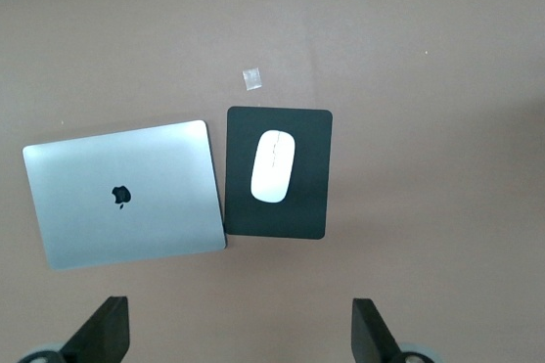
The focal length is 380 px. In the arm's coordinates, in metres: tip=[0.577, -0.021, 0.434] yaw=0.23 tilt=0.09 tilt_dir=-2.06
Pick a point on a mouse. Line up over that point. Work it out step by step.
Mouse: at (272, 171)
Spot straight below the gripper: (275, 159)
Error right in the picture ~ -0.005 m
Error up in the picture ~ -0.018 m
Picture right, in the arm's axes = (cos(yaw), sin(yaw)) = (cos(0.23), sin(0.23)) = (0.974, 0.228)
Picture up, in the arm's axes = (-sin(yaw), cos(yaw)) = (-0.228, 0.974)
Move = error right * picture right + error up * picture up = -0.005 * (0.974, 0.228) + (-0.018) * (-0.228, 0.974) = (-0.001, -0.019) m
Goal = tip + move = (0.577, -0.021) + (-0.001, -0.019) = (0.576, -0.040) m
Distance to move = sqrt((-0.001)**2 + (-0.019)**2) = 0.019 m
Already lined up (within 0.02 m)? 0.019 < 0.02, so yes
